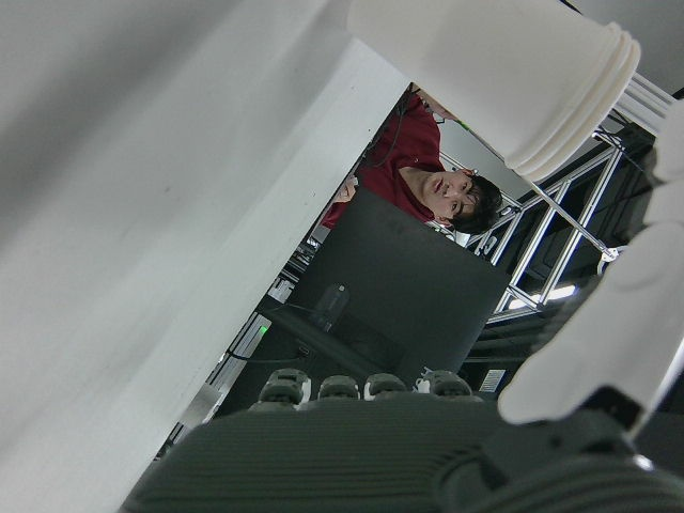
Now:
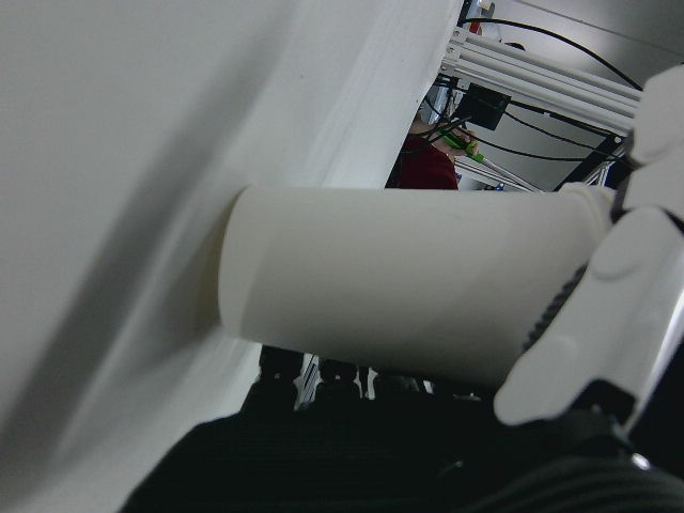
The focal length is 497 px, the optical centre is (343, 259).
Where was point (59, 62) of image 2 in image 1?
out of view
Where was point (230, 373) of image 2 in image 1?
[324, 108]
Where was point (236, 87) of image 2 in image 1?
out of view
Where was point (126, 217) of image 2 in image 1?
out of view
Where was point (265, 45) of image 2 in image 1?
out of view
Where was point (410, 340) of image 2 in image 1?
out of view
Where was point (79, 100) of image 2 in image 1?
out of view
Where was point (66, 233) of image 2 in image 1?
out of view
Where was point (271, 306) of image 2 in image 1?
out of view
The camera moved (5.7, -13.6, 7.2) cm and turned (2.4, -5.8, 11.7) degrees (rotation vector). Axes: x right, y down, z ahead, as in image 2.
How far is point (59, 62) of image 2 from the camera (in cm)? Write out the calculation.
Match in image 1: out of view, so can't triangulate
Depth ≈ 7.4 cm
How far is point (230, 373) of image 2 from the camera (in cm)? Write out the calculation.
Match in image 1: (324, 108)
Lens distortion: small
Without the rotation = (324, 108) rotated by (-2.4, 5.8, -11.7) degrees = (346, 132)
Disparity in y = 132 − 373 = -241 px
Pixels from centre = 132 − 259 = -127 px
Depth = (focal length × move down − pixels from centre × move ahead) ÷ disparity = (497 × (-13.6) − (-127) × 7.2) ÷ (-241) = (-6759.2 − (-914.4)) ÷ (-241) = -5844.8 ÷ (-241) = 24.3 cm
